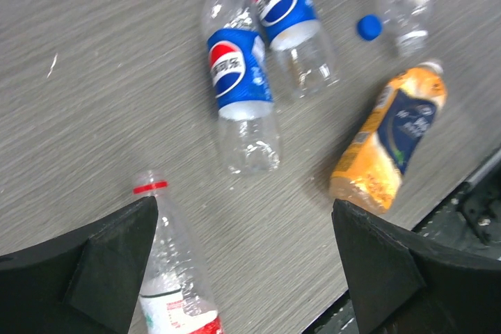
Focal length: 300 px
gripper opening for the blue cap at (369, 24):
1.2 in
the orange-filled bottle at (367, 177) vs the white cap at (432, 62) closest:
the orange-filled bottle
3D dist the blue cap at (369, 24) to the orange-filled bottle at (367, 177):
8.3 in
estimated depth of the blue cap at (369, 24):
14.9 in
